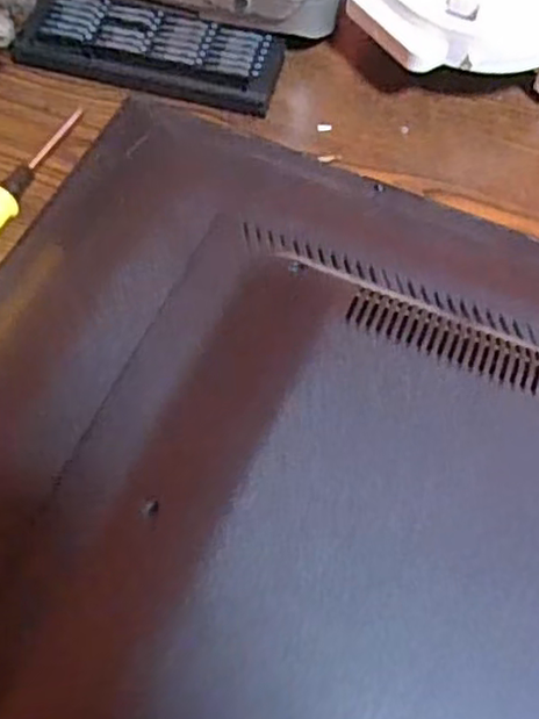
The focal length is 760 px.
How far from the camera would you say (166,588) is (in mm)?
270

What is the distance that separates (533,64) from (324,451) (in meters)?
0.310

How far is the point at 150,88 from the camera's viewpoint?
18.34 inches

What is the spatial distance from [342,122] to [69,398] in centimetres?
26.0

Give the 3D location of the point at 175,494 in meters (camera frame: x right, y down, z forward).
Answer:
(-0.035, 0.051, 0.288)

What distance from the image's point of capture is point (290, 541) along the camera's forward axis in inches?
10.61

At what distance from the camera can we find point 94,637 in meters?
0.268

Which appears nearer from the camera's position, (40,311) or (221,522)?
(221,522)

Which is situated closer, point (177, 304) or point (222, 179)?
point (177, 304)

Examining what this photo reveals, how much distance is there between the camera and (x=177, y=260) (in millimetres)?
358

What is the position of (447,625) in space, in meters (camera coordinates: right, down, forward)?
(0.062, 0.092, 0.255)

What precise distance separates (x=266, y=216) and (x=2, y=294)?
132 millimetres

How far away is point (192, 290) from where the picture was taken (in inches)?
13.66

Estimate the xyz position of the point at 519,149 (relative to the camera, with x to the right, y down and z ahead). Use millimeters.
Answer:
(157, -131, 482)

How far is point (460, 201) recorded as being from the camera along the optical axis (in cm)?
44.9

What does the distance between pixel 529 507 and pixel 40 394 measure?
0.678 feet

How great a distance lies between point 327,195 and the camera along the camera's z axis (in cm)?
40.0

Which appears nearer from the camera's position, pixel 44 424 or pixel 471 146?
pixel 44 424

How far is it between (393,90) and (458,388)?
269 mm

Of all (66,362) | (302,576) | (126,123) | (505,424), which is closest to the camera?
(302,576)

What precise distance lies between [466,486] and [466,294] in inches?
4.35

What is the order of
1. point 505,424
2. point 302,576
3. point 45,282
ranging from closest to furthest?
point 302,576, point 505,424, point 45,282

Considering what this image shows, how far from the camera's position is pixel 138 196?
0.389 metres
